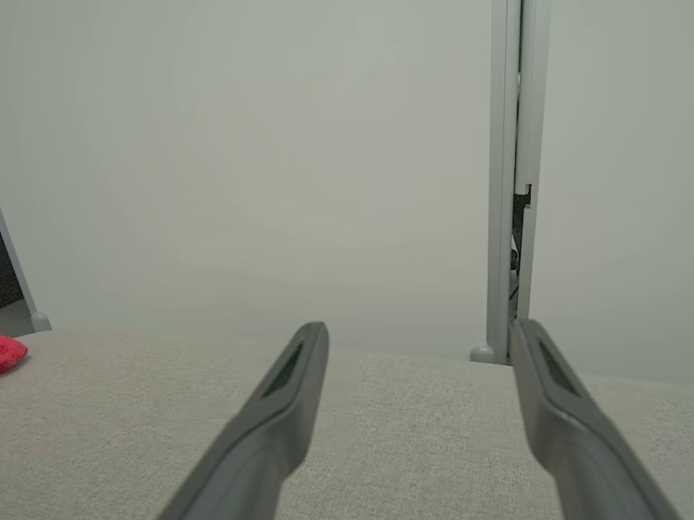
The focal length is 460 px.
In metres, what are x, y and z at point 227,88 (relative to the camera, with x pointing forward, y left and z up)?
(0.714, 0.180, 0.261)

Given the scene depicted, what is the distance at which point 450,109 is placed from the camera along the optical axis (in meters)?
0.611

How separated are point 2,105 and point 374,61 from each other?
697 mm

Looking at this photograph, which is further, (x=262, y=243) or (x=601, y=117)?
(x=262, y=243)

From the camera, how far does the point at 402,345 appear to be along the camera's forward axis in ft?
2.490

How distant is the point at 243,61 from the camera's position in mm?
689

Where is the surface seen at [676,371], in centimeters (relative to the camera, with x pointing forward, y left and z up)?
(60.6, -48.7, -16.7)

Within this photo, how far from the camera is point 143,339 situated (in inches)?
22.65

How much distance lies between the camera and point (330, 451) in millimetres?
325

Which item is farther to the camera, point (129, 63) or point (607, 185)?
point (129, 63)

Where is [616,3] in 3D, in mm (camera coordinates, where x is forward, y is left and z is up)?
(498, -323, 312)

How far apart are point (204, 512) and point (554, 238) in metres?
0.642

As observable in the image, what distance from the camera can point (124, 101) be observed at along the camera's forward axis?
784 mm

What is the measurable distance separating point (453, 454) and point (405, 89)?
19.19 inches

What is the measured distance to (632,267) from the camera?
0.588 meters

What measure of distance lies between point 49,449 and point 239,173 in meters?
0.484

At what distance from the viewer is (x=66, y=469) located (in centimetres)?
34.1

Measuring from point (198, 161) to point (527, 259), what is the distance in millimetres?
548

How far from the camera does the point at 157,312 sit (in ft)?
3.040

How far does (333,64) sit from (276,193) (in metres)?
0.219

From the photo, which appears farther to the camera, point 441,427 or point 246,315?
point 246,315

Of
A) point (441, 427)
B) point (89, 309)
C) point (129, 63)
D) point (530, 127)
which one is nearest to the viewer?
point (441, 427)

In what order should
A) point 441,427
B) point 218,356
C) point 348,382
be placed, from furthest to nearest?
point 218,356 → point 348,382 → point 441,427
